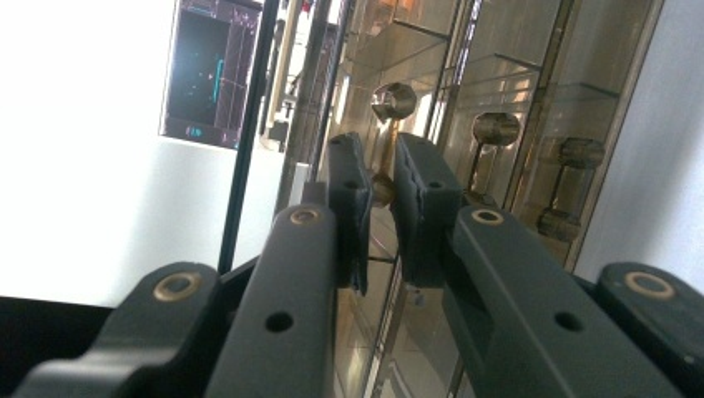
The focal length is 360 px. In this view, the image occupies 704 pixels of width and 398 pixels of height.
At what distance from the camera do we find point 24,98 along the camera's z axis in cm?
107.7

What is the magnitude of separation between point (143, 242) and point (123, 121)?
16.52 inches

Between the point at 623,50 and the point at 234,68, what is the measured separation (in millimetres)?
1248

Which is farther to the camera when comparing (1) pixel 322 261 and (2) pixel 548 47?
(2) pixel 548 47

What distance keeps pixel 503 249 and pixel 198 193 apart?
4.348 feet

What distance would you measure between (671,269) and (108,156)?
4.565 ft

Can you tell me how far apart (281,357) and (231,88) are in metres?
1.298

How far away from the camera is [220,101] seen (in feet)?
4.007

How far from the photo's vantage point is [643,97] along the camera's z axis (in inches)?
4.77

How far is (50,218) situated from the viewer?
1.171m

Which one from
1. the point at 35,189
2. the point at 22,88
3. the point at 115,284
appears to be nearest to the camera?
the point at 22,88

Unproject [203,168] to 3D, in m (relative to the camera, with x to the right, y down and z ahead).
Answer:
(-0.513, -0.105, 1.253)

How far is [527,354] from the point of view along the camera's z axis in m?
0.052

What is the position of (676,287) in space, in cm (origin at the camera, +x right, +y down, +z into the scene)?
(5.6, 1.5, 6.1)

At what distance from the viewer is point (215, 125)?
1.236 m

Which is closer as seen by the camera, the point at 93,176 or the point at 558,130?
the point at 558,130

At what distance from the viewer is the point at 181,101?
3.905 ft

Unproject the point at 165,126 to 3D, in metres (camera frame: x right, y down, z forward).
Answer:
(-0.618, -0.239, 1.196)

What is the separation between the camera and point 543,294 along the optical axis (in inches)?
2.29

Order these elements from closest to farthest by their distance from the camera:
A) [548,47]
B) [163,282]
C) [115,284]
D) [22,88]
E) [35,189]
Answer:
[163,282] → [548,47] → [22,88] → [35,189] → [115,284]

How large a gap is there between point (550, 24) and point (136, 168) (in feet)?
4.383

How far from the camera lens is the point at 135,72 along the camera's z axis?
3.701ft

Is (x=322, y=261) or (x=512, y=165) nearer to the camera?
(x=322, y=261)
